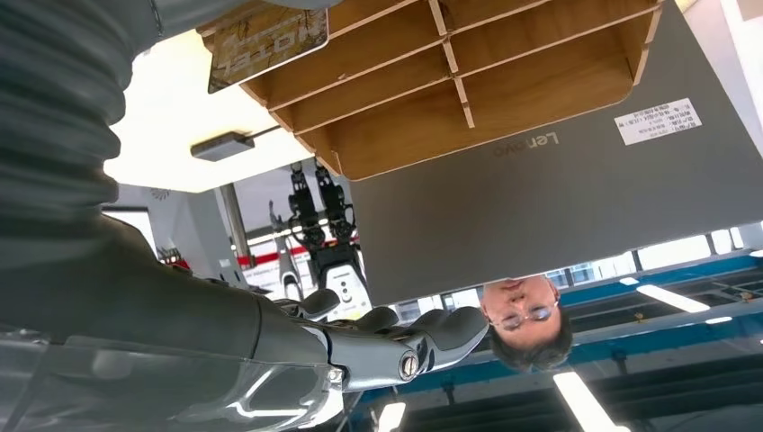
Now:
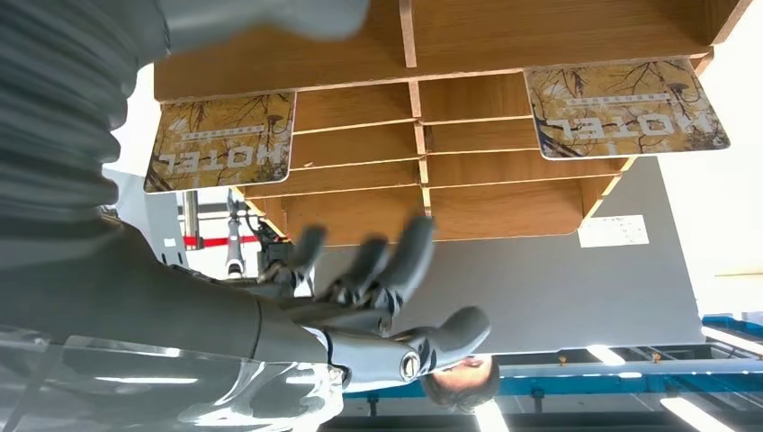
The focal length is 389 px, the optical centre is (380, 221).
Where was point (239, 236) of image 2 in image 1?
[288, 249]
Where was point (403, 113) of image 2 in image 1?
out of view
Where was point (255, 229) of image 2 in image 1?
[302, 239]
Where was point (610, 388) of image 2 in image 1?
[699, 337]
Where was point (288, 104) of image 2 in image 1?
out of view
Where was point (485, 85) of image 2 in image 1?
out of view
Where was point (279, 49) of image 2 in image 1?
out of view
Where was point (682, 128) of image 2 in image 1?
out of view
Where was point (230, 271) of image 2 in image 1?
[286, 283]
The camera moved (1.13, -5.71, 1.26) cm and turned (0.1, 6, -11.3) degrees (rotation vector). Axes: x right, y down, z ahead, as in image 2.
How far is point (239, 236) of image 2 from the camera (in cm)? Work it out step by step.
Same point in image 1: (288, 249)
Lens distortion: small
With the camera's turn undone = (288, 249) rotated by (-0.1, -6, 11.3) degrees = (240, 227)
Disparity in y = 227 - 236 = -9 px, too small to triangulate
Depth ≈ 239.9 cm
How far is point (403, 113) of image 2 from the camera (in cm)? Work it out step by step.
Same point in image 1: out of view, so can't triangulate
Depth ≈ 16.6 cm
